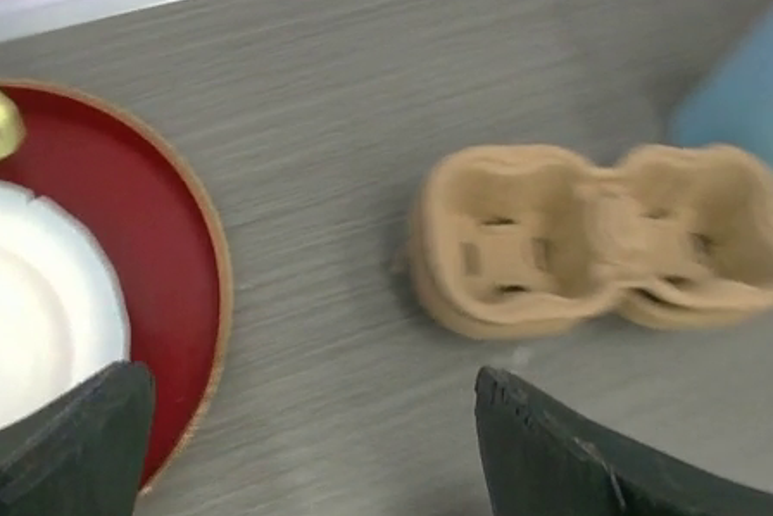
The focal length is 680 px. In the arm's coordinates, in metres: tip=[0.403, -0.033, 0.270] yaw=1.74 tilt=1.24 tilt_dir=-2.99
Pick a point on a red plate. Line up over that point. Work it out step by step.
Red plate: pixel (88, 157)
Spot straight below the gripper: (295, 487)
Gap right in the picture ~ -0.136 m
Gap up in the picture ~ 0.203 m
Picture right, in the arm's axes = (cos(yaw), sin(yaw)) = (cos(1.74), sin(1.74)) = (-0.168, 0.986)
Picture up, in the arm's axes = (-sin(yaw), cos(yaw)) = (-0.986, -0.168)
Move = gap right * picture right + gap up * picture up = -0.136 * (-0.168, 0.986) + 0.203 * (-0.986, -0.168) = (-0.177, -0.168) m
Target = tip + move = (0.403, -0.033) + (-0.177, -0.168) = (0.226, -0.201) m
Length of the move = sqrt((-0.177)**2 + (-0.168)**2) = 0.244 m
Lined up to begin with (within 0.02 m)? 0.244 >= 0.02, so no
